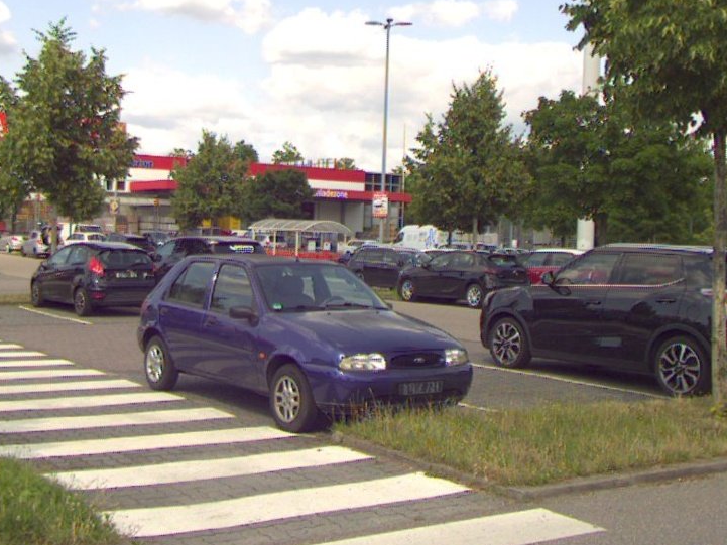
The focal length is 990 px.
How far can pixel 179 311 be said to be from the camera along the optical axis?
371 inches

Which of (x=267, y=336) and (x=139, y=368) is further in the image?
(x=139, y=368)

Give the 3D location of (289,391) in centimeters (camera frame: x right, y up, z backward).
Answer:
(-61, -92, -799)

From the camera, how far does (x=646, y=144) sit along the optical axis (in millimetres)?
31534

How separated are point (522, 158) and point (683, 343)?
24646mm

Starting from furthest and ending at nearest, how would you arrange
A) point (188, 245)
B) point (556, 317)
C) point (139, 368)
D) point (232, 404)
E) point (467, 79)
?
point (467, 79)
point (556, 317)
point (139, 368)
point (188, 245)
point (232, 404)

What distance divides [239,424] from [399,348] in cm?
141

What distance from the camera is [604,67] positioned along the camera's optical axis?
26.6 ft

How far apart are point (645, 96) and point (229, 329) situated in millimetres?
3926

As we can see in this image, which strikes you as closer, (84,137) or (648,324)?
(648,324)

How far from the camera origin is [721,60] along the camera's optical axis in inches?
306

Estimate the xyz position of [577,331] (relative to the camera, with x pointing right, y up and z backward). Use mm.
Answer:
(2477, -671, -12164)

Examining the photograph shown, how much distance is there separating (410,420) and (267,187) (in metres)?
59.5

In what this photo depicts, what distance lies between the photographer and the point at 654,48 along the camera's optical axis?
25.4ft

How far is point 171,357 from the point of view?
381 inches

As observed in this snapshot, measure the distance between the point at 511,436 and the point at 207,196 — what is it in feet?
124

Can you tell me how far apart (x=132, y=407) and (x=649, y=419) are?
4204 mm

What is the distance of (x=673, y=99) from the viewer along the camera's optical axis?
8481 mm

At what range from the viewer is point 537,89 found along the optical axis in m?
34.1

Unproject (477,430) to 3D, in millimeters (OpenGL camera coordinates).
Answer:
(791, -1087, -7270)

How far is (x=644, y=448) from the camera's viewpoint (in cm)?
706

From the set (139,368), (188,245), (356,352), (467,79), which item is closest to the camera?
(356,352)
